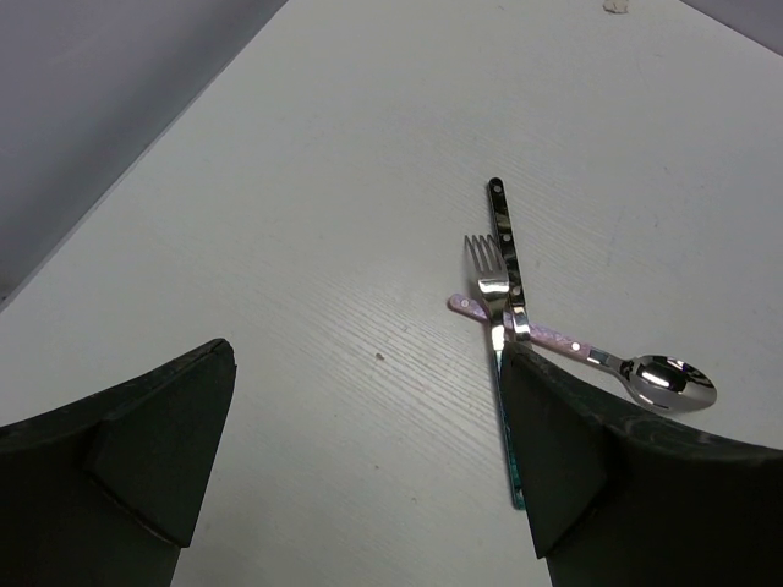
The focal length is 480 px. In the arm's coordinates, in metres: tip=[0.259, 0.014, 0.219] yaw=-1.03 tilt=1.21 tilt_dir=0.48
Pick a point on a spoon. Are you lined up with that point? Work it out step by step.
Spoon: at (662, 384)
Where the gripper would land, going straight down: (336, 411)
Error right in the image ≈ 0.241 m
Error up in the image ≈ 0.019 m
Image right, in the arm's axes = (cos(yaw), sin(yaw)) = (cos(-1.03), sin(-1.03)) = (0.515, -0.857)
Image up, in the arm's axes = (-sin(yaw), cos(yaw)) = (0.857, 0.515)
Move = error right * image right + error up * image up = 0.241 * (0.515, -0.857) + 0.019 * (0.857, 0.515) = (0.140, -0.197) m
Goal = tip + move = (0.259, 0.014) + (0.140, -0.197) = (0.399, -0.183) m
Distance to move = sqrt(0.140^2 + (-0.197)^2) = 0.242 m
Lined up (within 0.02 m)? 0.242 >= 0.02, so no
